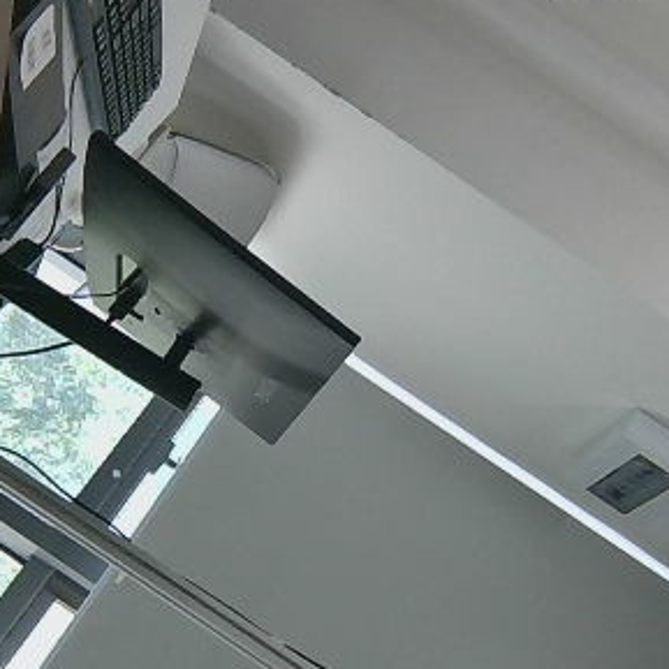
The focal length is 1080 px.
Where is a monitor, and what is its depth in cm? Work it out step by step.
Pixel: (179, 285)
Edges: (81, 206), (315, 391)
Size in the image = sqrt((315 - 81)^2 + (391 - 206)^2) = 298 px
True size: about 31.5 cm
Distance from the camera = focal length * true size / size in the image = 1080 * 31.5 / 298 = 114.2 cm
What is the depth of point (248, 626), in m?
1.361
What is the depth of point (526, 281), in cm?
243.9
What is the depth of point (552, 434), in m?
2.789
